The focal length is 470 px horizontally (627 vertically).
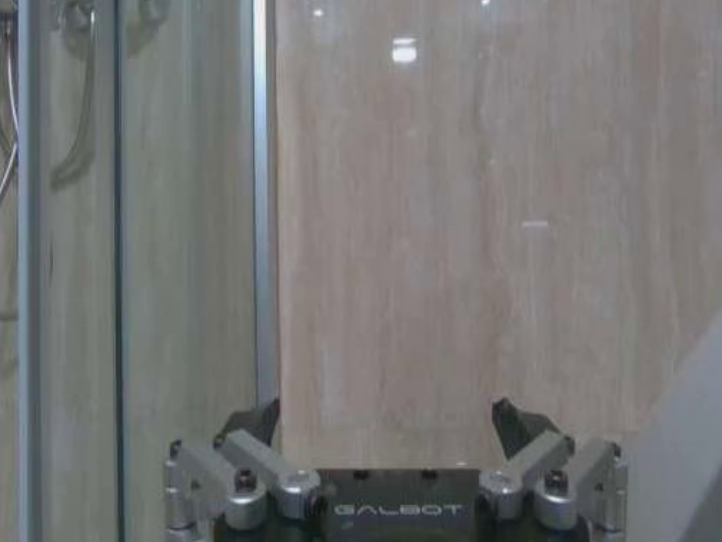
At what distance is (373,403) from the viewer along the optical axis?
2.478 feet

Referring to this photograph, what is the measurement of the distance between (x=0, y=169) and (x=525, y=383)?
0.808 metres

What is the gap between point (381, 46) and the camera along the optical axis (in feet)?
2.582

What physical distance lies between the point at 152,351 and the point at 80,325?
0.091 meters

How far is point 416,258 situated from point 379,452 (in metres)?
0.244

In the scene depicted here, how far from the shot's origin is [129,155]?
0.442m

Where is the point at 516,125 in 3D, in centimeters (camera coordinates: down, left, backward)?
(-17.8, -25.4, -75.6)

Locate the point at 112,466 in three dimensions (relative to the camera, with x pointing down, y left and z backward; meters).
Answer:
(0.131, 0.222, -0.414)

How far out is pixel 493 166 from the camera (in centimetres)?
75.8

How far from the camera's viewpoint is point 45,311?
0.362 meters

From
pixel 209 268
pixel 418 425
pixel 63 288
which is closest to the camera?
pixel 63 288

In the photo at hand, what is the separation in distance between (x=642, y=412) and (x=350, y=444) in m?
0.460

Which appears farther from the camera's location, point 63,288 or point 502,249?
point 502,249

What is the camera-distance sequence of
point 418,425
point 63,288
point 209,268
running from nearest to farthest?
point 63,288, point 209,268, point 418,425

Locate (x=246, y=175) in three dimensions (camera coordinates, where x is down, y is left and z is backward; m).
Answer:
(-0.111, 0.181, -0.734)

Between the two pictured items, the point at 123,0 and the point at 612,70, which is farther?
the point at 612,70

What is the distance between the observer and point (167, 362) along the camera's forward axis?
0.506 metres

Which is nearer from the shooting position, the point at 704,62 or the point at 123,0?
the point at 123,0

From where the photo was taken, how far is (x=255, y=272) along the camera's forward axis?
75.3cm

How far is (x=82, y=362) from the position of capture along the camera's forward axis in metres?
0.390

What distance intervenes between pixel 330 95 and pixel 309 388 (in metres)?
0.373

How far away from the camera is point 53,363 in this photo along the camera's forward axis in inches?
14.50

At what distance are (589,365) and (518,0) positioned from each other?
0.460 meters
